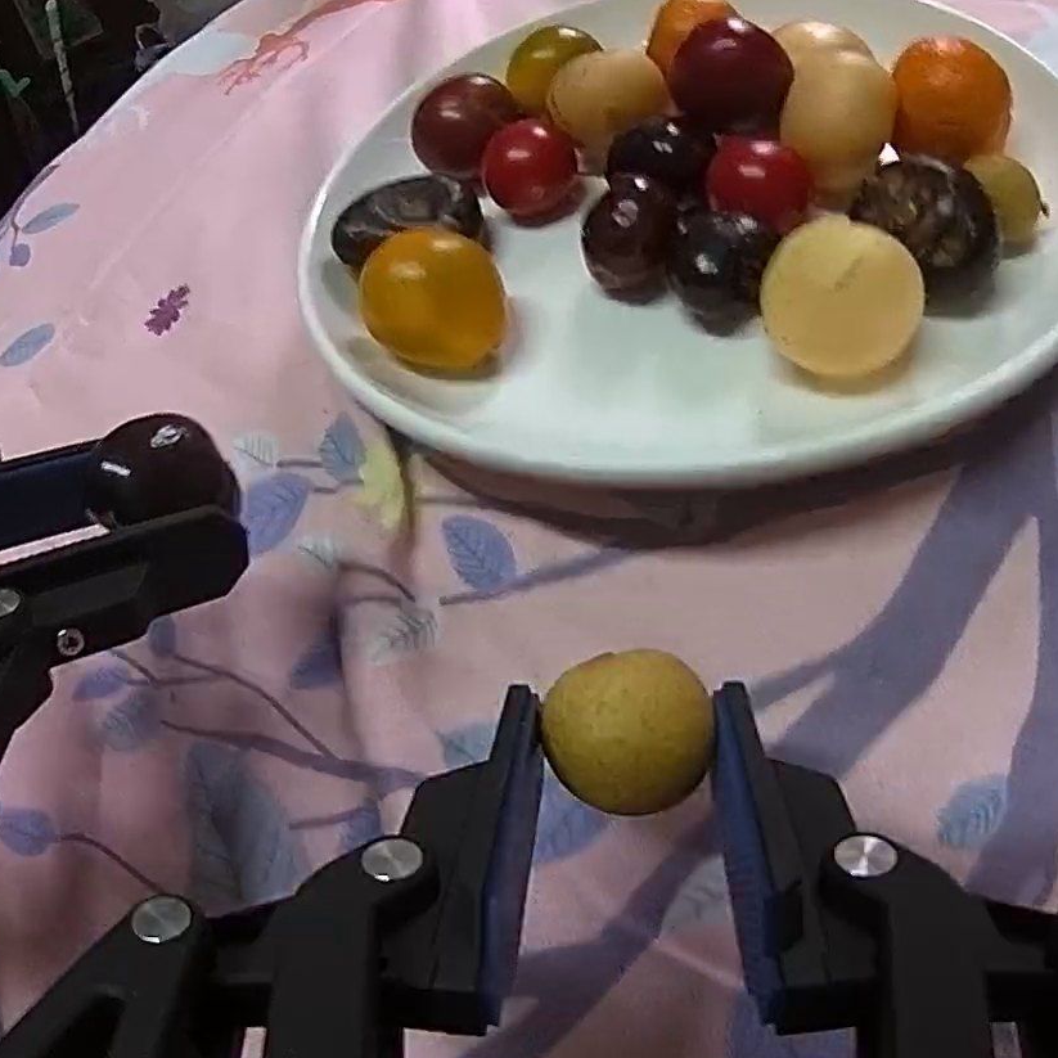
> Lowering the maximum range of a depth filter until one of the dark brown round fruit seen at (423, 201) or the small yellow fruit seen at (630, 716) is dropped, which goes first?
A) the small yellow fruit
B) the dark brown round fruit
B
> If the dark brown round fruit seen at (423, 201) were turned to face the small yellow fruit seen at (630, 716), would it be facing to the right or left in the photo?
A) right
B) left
A
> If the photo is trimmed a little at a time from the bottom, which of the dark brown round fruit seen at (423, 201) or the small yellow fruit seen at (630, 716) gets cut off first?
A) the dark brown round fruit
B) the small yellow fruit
B
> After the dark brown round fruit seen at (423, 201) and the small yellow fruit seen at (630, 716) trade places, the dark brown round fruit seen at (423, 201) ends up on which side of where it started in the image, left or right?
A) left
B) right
B
